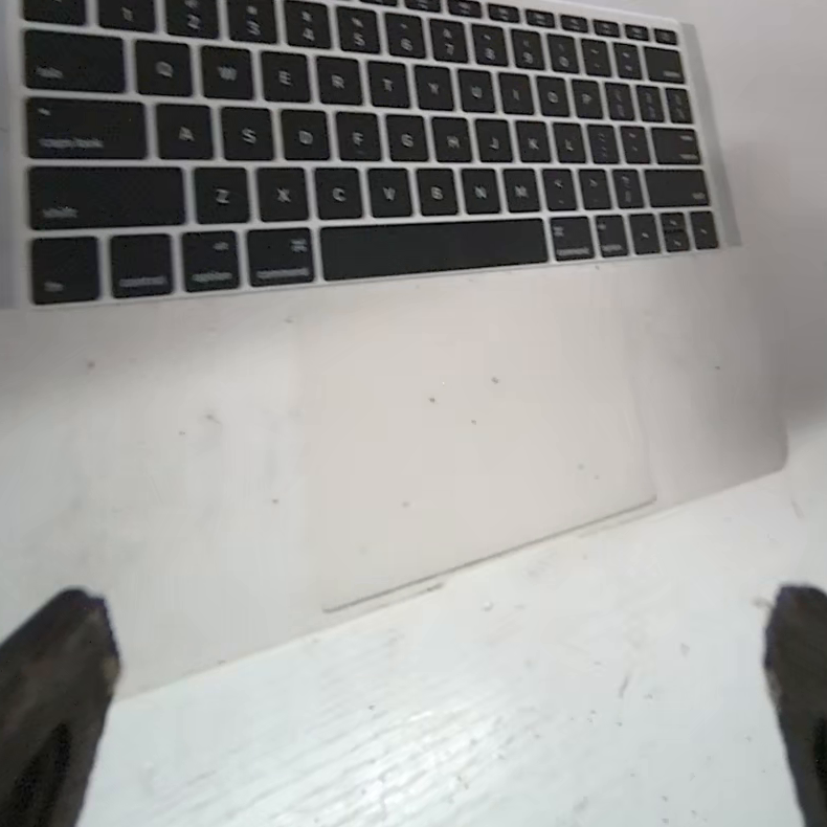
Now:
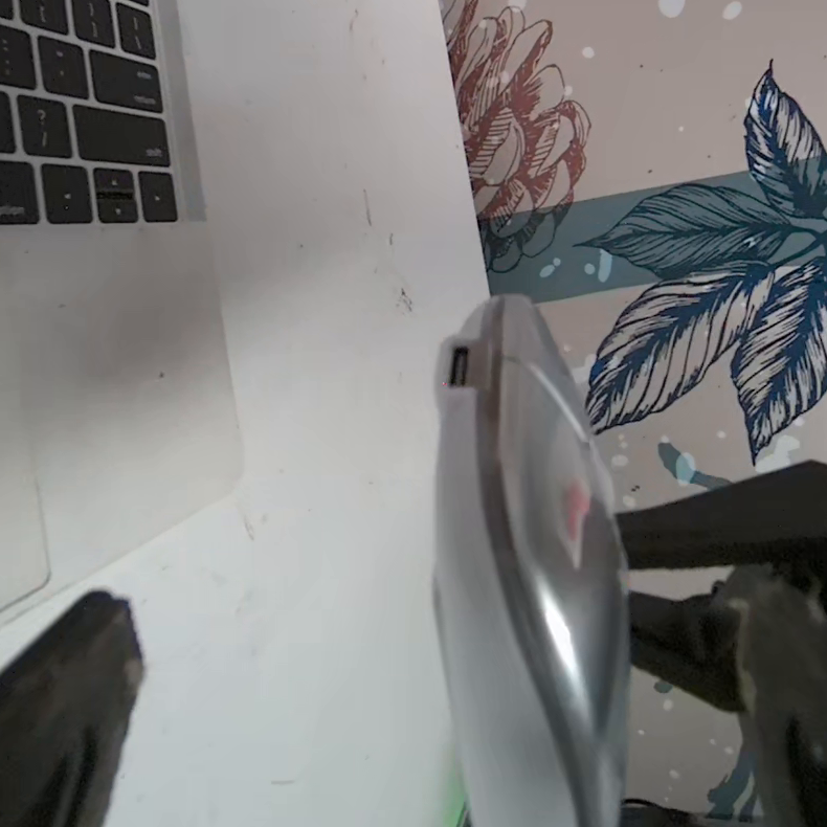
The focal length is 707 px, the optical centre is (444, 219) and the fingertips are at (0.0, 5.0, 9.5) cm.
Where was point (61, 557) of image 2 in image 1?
[660, 484]
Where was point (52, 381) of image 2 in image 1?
[645, 364]
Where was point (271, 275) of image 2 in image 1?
[802, 289]
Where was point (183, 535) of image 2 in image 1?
[740, 497]
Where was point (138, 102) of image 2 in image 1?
[685, 159]
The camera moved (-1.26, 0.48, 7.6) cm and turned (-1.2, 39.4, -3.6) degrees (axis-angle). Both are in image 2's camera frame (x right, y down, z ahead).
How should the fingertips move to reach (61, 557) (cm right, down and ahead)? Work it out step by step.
Same point in image 1: (660, 484)
Lens distortion: small
Without the rotation = (660, 484) rotated by (1.2, -39.4, 3.6) degrees = (135, 475)
Shift in y = 475 − 557 = -82 px
Pixels from centre = 475 − 219 = 256 px
Depth = (focal length × move down − pixels from centre × move ahead) / shift = (707 × 0.48 − 256 × 7.6) / (-82) = (339.36 − 1945.6) / (-82) = -1606.24 / (-82) = 19.6 cm
Right of the camera ≈ -10.6 cm
Down from the camera ≈ 8.8 cm
From the fingertips = (right, down, depth) − fingertips = (-10.6, 8.8, 19.6) − (0.0, 5.0, 9.5) = (-10.6, 3.8, 10.1) cm
Would the fingertips close on that exact spot? no
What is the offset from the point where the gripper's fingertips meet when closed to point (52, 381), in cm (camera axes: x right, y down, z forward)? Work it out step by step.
Same point in image 1: (645, 364)
Lens distortion: small
Without the rotation = (645, 364) rotated by (1.2, -39.4, 3.6) degrees = (127, 352)
Shift in x = 127 − 52 = 75 px
Pixels from centre = 127 − 444 = -317 px
Depth = (focal length × move right − pixels from centre × move ahead) / shift = (707 × (-1.26) − (-317) × 7.6) / 75 = (-890.82 − (-2409.2)) / 75 = 1518.38 / 75 = 20.2 cm
Right of the camera ≈ -11.1 cm
Down from the camera ≈ 4.4 cm
From the fingertips = (right, down, depth) − fingertips = (-11.1, 4.4, 20.2) − (0.0, 5.0, 9.5) = (-11.1, -0.6, 10.7) cm
Would the fingertips close on that exact spot? no
